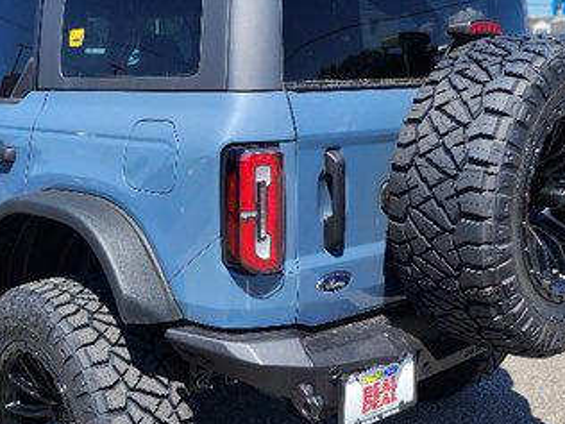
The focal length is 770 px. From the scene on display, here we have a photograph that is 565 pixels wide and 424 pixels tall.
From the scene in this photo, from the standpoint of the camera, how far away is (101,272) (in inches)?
108

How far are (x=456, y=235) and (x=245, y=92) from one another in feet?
2.24

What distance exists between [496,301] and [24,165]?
163 cm

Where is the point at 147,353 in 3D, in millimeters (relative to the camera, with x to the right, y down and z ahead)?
(-420, 437, 2366)

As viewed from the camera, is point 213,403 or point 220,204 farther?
point 213,403

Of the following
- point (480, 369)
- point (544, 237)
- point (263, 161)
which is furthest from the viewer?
point (480, 369)

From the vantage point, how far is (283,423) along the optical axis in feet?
11.8

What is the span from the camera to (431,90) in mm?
2247

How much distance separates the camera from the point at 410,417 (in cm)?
372

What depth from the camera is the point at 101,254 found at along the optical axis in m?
2.22

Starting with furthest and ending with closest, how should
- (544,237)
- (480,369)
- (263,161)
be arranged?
(480,369) > (544,237) > (263,161)

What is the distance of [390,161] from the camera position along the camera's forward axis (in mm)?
2343

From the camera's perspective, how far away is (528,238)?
7.46 feet

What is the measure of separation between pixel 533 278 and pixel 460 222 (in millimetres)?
339

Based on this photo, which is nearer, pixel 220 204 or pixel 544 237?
pixel 220 204

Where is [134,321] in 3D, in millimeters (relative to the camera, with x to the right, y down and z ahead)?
(-421, 311, 2169)

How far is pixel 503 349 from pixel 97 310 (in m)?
1.23

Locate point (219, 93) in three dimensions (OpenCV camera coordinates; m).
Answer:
(-0.18, -0.33, 2.13)

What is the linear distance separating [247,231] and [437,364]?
900 mm

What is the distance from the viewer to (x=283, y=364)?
2088 mm

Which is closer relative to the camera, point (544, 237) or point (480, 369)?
point (544, 237)

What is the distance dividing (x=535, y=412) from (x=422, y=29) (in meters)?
2.04

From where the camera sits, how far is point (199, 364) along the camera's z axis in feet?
7.35
